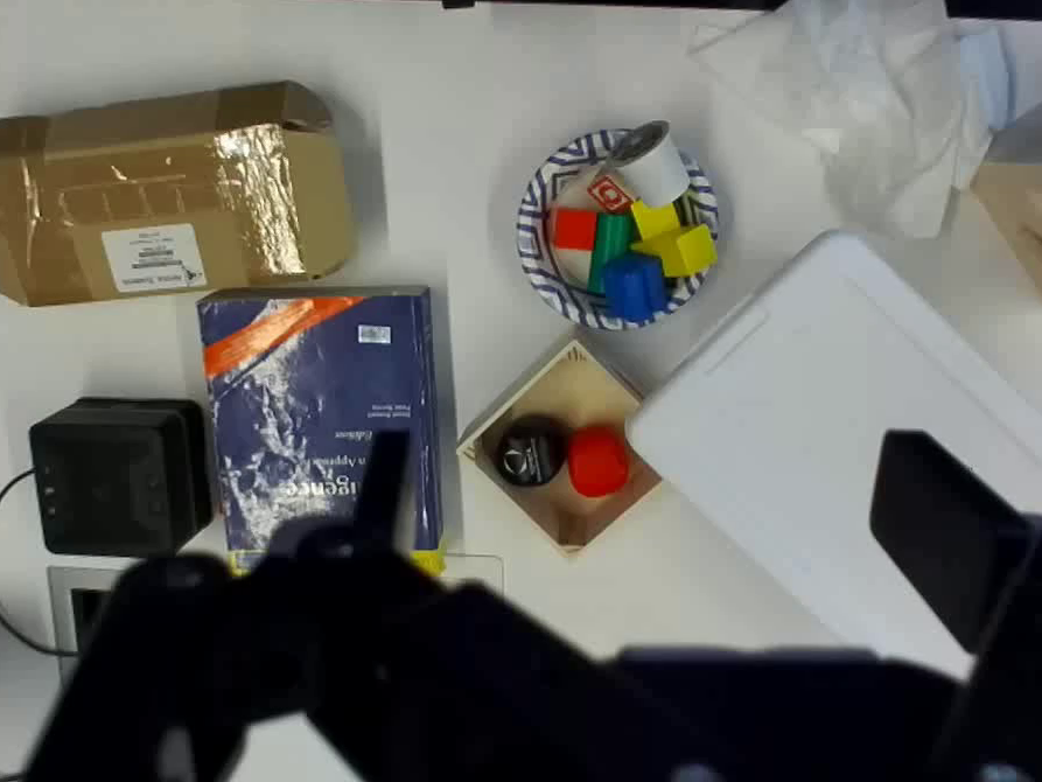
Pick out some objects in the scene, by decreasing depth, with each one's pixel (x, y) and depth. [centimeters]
1. wooden box: [570, 385]; 71.3 cm
2. black ball: [531, 452]; 70.6 cm
3. black speaker: [117, 477]; 70.1 cm
4. red ball: [598, 458]; 70.0 cm
5. blue book: [300, 383]; 69.9 cm
6. patterned bowl: [571, 298]; 68.1 cm
7. blue block: [634, 284]; 65.4 cm

